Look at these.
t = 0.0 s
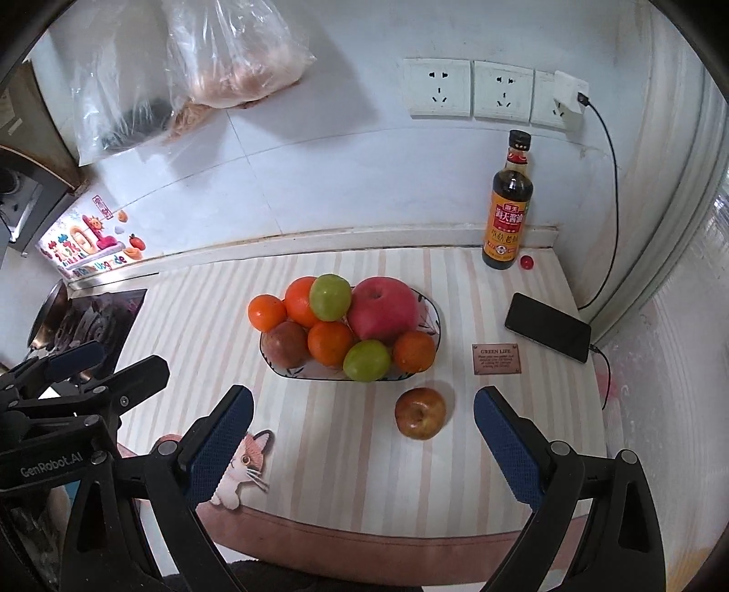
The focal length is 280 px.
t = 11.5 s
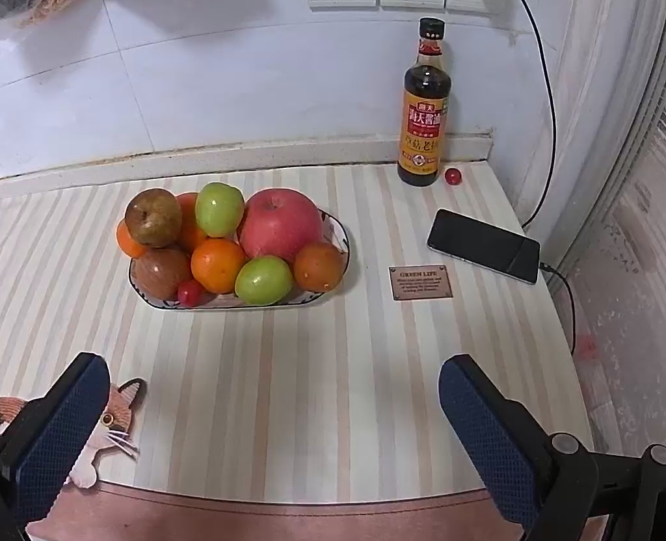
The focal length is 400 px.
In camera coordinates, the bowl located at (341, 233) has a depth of 48.9 centimeters.
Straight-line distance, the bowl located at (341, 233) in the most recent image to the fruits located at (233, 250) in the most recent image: 13.4 centimeters.
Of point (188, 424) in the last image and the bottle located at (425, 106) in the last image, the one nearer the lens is point (188, 424) in the last image.
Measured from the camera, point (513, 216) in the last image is 54.6 centimeters away.
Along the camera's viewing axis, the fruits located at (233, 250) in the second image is 43.4 centimeters out.
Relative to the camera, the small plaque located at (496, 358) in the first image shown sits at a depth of 37.0 centimeters.
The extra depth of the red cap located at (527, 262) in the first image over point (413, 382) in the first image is 5.6 centimeters.
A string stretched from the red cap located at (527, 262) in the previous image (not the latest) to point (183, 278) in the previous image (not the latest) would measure 74.4 centimeters.
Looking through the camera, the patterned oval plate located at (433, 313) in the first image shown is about 39.8 centimeters away.
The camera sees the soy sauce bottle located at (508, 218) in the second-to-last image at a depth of 36.1 centimeters.
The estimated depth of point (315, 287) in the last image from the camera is 41.5 centimeters.
